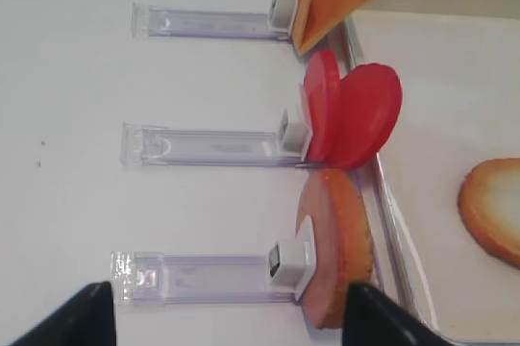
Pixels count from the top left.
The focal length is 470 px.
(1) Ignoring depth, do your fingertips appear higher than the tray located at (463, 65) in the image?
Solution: no
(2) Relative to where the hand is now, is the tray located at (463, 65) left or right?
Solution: right
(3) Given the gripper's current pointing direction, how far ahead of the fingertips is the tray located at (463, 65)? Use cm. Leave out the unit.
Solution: 36.9
